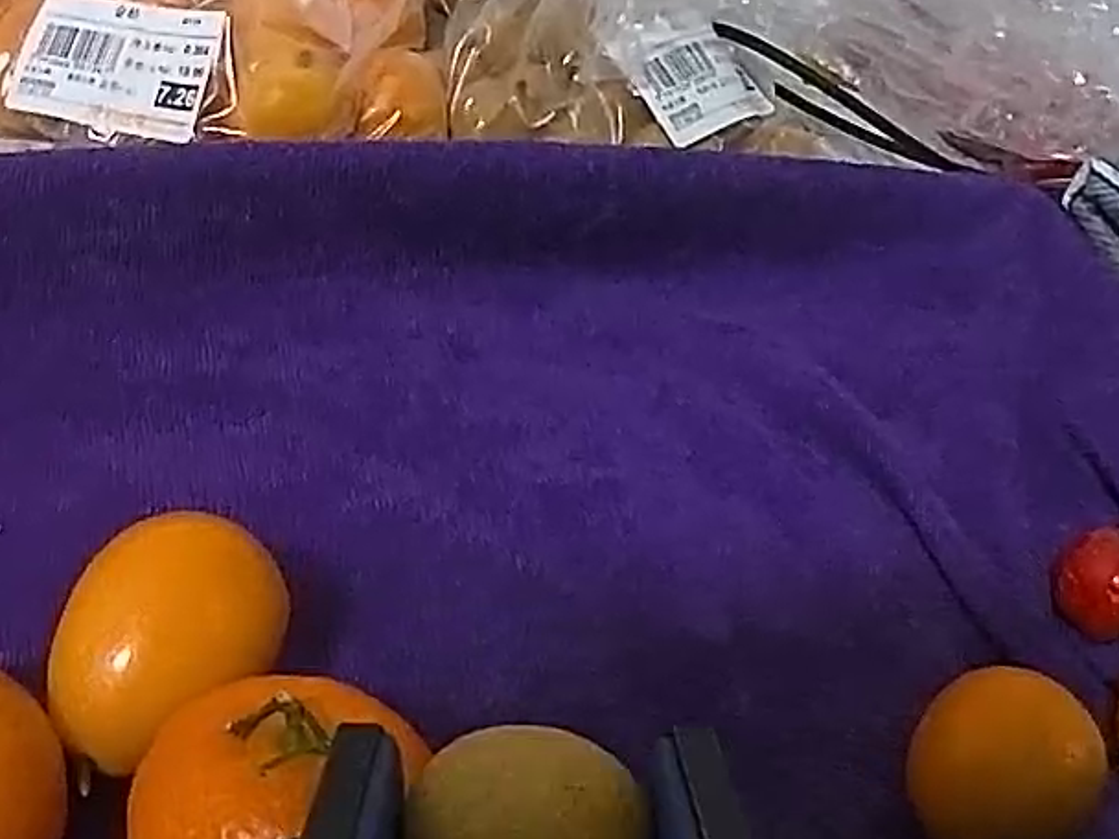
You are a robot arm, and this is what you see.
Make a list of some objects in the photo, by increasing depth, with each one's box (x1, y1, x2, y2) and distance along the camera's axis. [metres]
orange fruit: [46, 511, 289, 776]; 0.151 m
orange fruit: [225, 28, 344, 140]; 0.272 m
orange fruit: [357, 48, 451, 140]; 0.291 m

